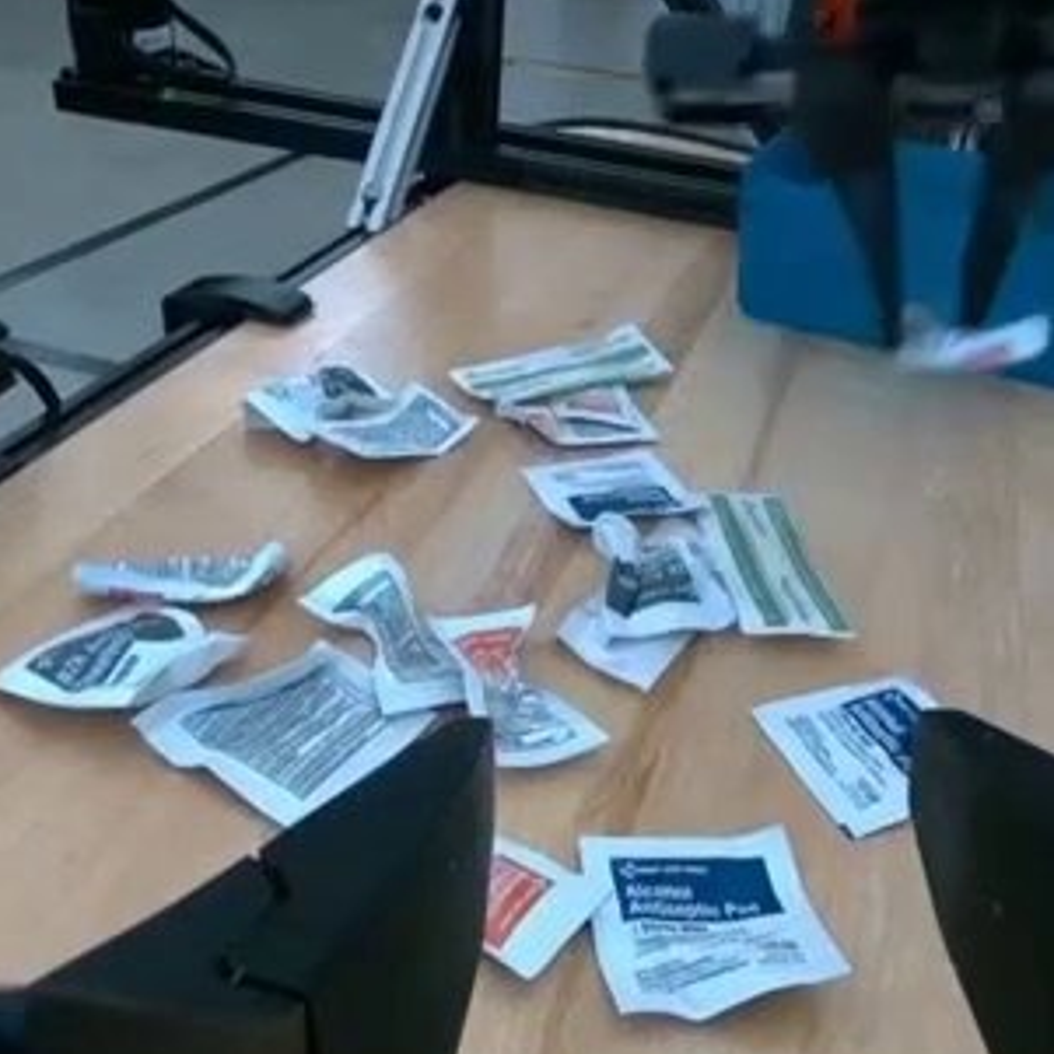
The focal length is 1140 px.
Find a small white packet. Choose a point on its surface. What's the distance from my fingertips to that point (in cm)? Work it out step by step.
Where the fingertips would meet: pixel (701, 753), depth ≈ 10.9 cm
Small white packet: pixel (712, 940), depth ≈ 24.2 cm
Ahead = object depth − fingertip depth = 24.2 − 10.9 = 13.3 cm
Right of the fingertips ≈ 1.5 cm
Down from the fingertips ≈ 6.3 cm
Total distance = √(ahead² + right² + down²) = √(13.3² + 1.5² + 6.3²) = 14.8 cm
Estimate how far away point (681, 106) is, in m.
0.36
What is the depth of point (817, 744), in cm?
29.9
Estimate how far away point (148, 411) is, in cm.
41.3
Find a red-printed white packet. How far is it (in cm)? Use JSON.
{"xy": [541, 905], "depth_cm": 24.4}
